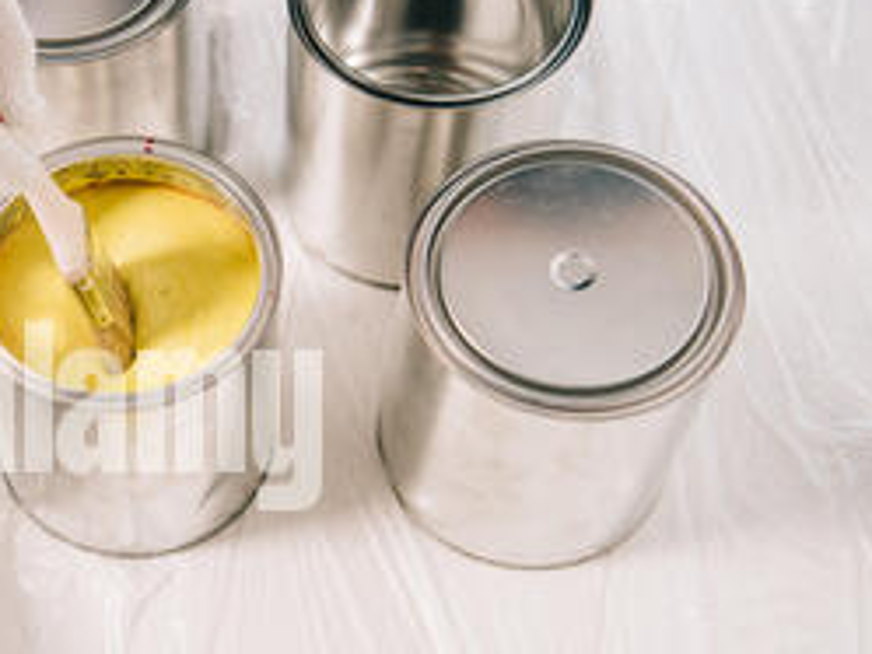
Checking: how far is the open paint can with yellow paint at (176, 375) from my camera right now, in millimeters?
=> 1153 millimetres
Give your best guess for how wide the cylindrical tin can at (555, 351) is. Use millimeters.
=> 164 millimetres
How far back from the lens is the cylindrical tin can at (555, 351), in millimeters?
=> 1078 millimetres
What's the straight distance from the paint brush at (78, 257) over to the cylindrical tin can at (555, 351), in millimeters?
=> 256 millimetres
